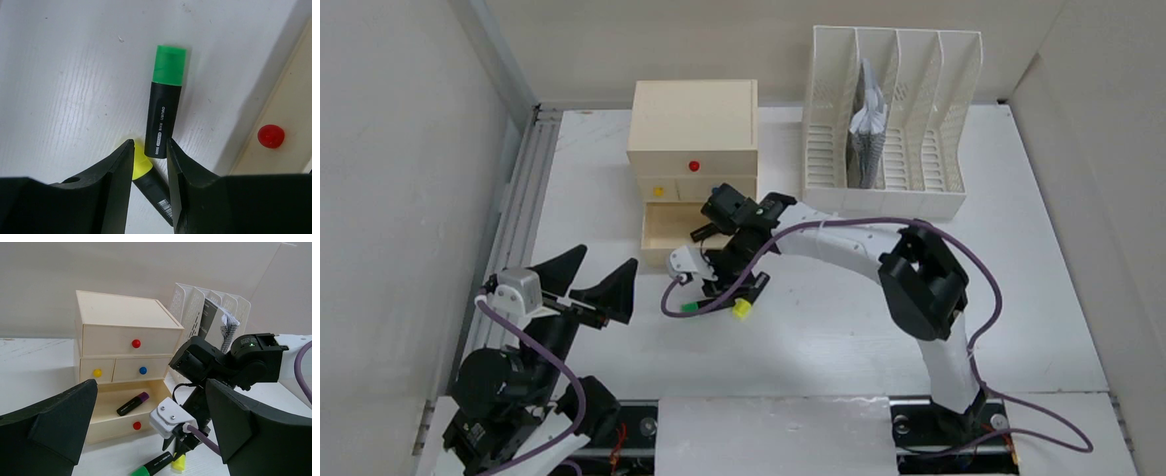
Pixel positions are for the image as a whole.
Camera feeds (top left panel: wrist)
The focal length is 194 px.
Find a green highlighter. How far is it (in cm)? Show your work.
Pixel: (163, 102)
Edges: (155, 158), (172, 46)
Apparent span = √((172 - 155)² + (158 - 46)²) = 113 px
Actual span ≈ 10.4 cm
Depth = focal length × actual span / apparent span = 194 × 10.4 / 113 = 17.9 cm
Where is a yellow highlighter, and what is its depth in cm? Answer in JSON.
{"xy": [141, 168], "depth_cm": 18.8}
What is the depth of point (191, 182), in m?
0.07
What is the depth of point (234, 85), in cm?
18.1
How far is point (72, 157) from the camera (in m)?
0.20
